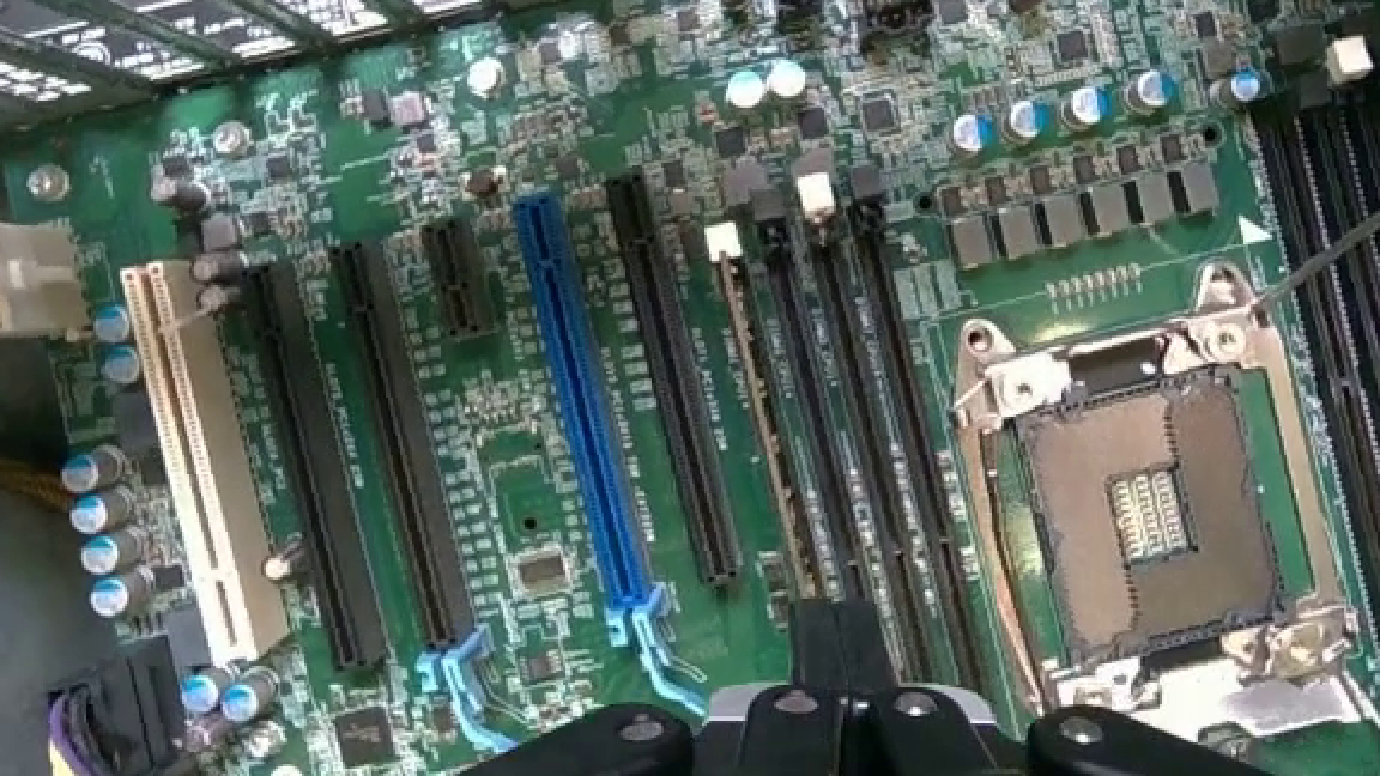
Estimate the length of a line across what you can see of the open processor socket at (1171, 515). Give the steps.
Physical size ≈ 7.7 cm
Edges: (985, 559), (1317, 482)
Apparent size = √((1317 - 985)² + (559 - 482)²) = 341 px
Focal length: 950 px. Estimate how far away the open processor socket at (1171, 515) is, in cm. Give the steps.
Depth = focal length × physical size / apparent size = 950 × 7.7 / 341 = 21.5 cm
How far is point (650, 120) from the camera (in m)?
0.212
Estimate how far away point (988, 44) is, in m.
0.212
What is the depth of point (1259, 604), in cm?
21.0
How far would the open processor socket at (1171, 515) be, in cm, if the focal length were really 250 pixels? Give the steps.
Depth = focal length × physical size / apparent size = 250 × 7.7 / 341 = 5.6 cm
